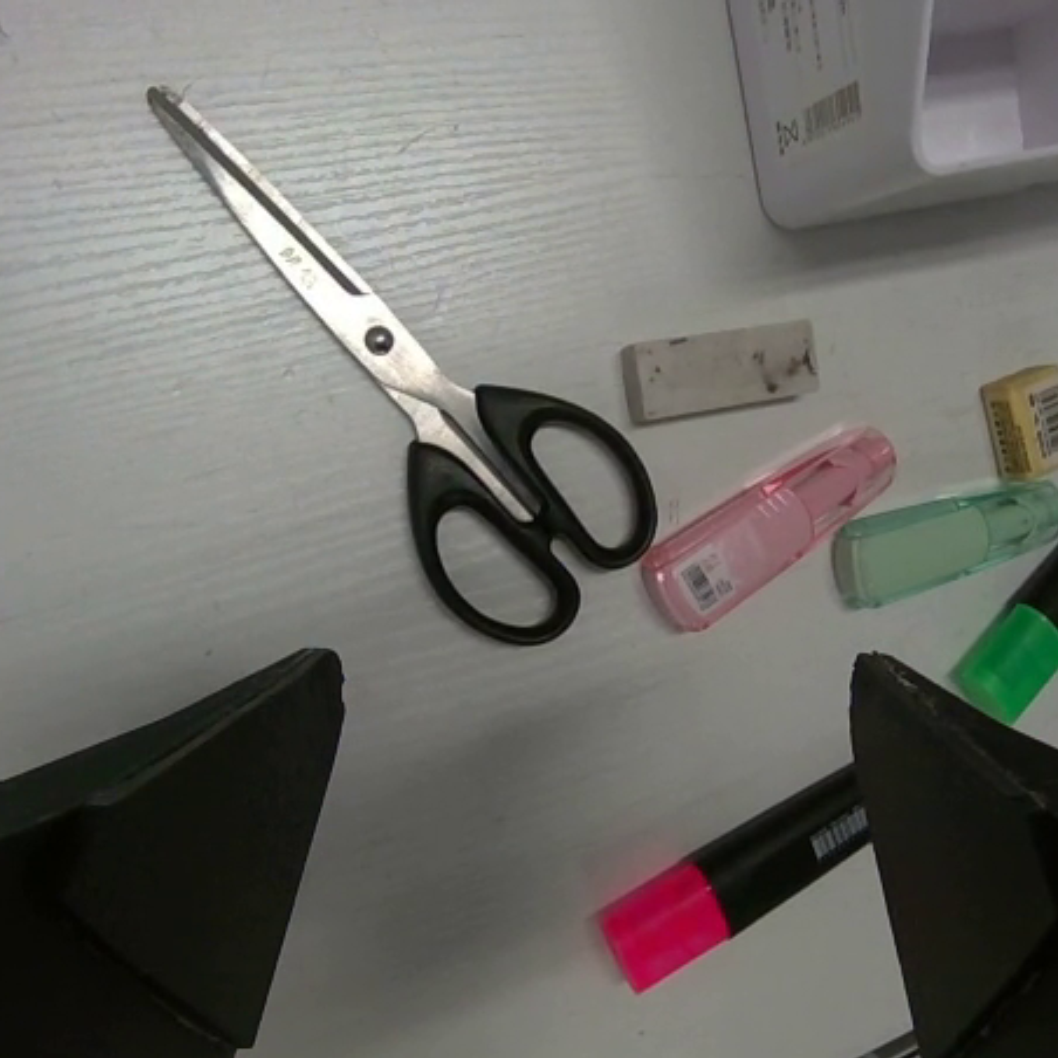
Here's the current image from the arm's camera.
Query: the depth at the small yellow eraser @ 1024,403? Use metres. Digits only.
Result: 0.285
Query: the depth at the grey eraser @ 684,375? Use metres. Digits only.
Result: 0.246
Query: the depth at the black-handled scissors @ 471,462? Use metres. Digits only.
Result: 0.237
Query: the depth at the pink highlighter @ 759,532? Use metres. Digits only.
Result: 0.259
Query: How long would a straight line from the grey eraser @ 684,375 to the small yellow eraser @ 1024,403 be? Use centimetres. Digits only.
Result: 11.5
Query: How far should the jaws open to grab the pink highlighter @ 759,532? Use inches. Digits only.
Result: 1.0
